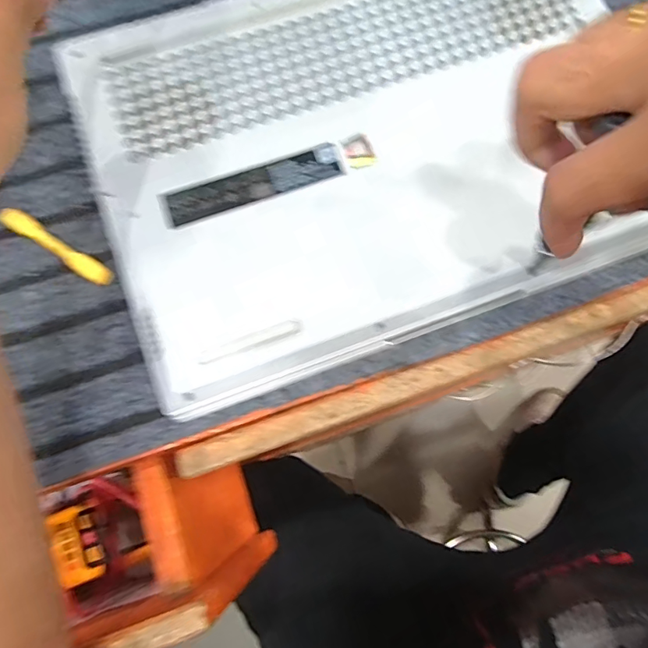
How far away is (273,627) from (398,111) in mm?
484

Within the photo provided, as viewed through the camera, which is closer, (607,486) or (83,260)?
(83,260)

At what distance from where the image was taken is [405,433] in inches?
39.03

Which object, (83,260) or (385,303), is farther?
(83,260)

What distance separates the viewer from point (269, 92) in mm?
306

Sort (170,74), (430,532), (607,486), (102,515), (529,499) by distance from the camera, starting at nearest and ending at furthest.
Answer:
(170,74)
(102,515)
(607,486)
(529,499)
(430,532)

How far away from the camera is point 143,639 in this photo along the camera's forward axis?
0.265 metres

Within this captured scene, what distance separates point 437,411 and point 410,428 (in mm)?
80

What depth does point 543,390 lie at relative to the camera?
3.126ft

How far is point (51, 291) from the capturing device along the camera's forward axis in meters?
0.317

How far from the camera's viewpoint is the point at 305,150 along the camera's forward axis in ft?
0.967

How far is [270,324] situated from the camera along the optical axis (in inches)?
10.79

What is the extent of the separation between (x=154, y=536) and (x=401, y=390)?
17.3 cm

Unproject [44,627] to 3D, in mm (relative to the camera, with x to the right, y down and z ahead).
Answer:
(-118, 130, 220)

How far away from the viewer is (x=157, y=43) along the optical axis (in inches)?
12.60

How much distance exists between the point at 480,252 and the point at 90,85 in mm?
265

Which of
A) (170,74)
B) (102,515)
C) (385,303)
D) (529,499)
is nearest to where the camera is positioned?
(385,303)

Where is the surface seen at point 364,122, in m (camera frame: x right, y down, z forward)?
(0.027, -0.127, 0.296)

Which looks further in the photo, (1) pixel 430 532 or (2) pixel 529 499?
(1) pixel 430 532

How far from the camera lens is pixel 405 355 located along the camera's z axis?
11.40 inches

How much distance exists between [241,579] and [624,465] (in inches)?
17.15

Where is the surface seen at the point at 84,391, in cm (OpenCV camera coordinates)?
(-14.0, 4.0, 30.1)

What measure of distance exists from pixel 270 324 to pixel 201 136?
12.7cm
